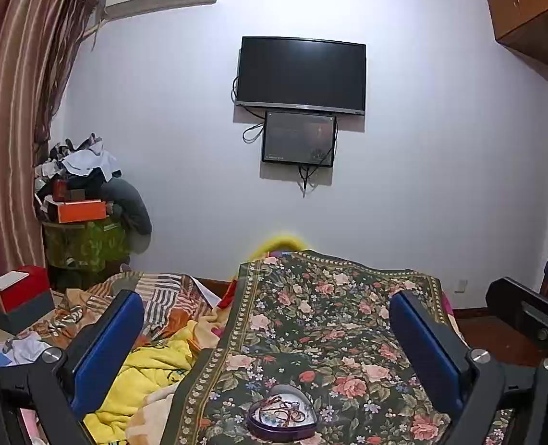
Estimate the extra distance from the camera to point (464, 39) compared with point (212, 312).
~0.53 m
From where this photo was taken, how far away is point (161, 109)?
~1.63 m
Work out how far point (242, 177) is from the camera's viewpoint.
~1.69 m
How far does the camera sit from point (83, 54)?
~1.58 m
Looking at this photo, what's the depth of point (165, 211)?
~1.75 m
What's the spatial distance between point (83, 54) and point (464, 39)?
~2.71 m
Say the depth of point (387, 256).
~1.72 m
